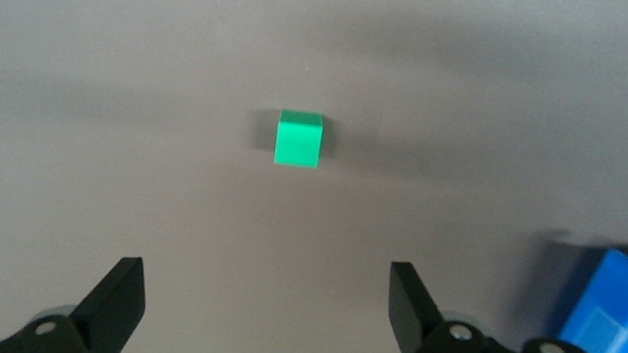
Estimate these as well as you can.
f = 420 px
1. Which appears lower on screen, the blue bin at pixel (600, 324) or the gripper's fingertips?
The blue bin at pixel (600, 324) is lower in the picture.
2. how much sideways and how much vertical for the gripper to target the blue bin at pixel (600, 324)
The move is 26.6 centimetres to the right and 11.7 centimetres down.
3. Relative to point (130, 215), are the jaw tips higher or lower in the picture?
The jaw tips are lower in the picture.
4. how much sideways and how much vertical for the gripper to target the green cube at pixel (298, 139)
The move is 1.4 centimetres to the right and 4.0 centimetres up.
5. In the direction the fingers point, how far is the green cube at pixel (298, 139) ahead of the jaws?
Roughly 16.2 centimetres.
